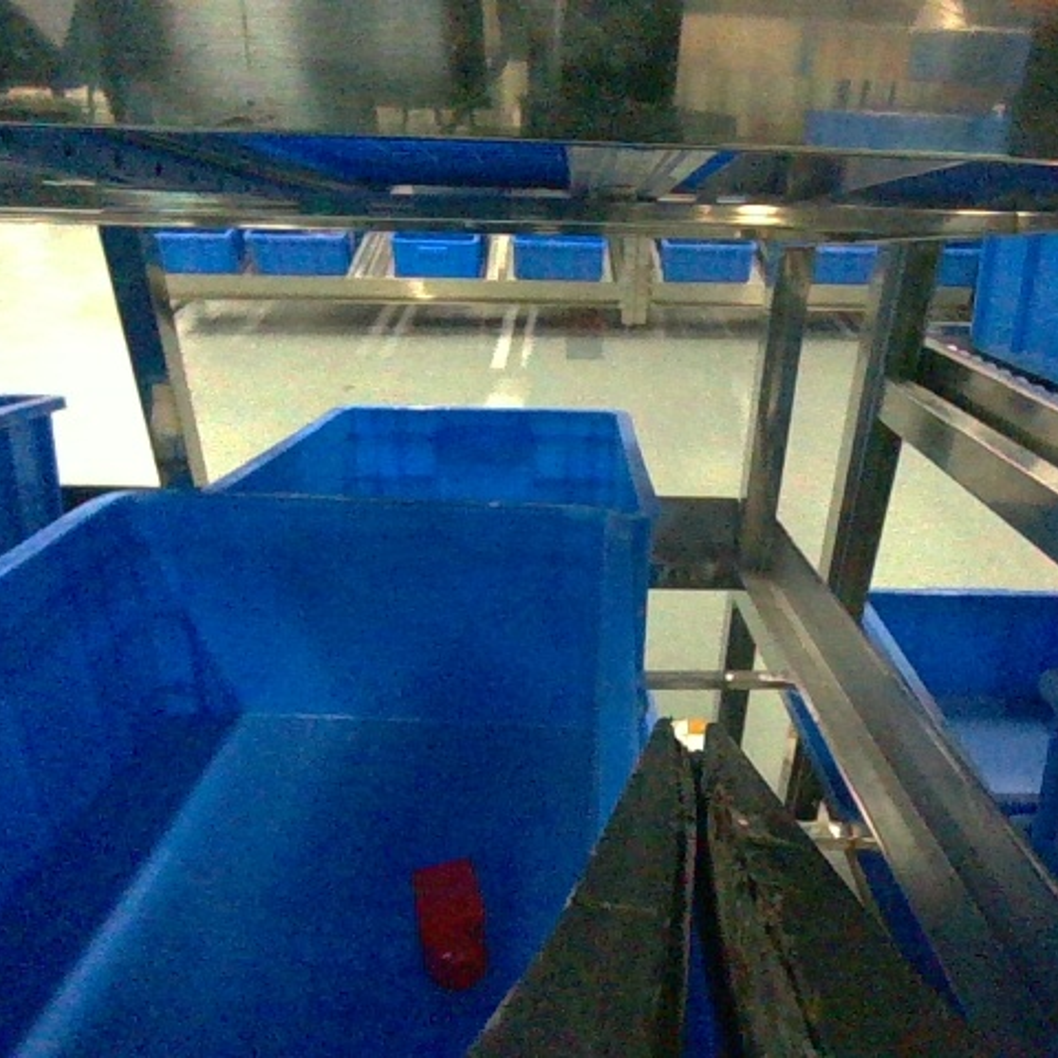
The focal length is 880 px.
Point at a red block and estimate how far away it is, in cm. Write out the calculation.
Location: (446, 887)
Edge pixels: (444, 863), (460, 988)
Apparent span = √((460 - 444)² + (988 - 863)²) = 126 px
Actual span ≈ 5.8 cm
Distance = focal length · actual span / apparent span = 880 · 5.8 / 126 = 40.5 cm
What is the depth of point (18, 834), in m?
0.455
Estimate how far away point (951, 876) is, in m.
0.524
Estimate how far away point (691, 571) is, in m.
1.030
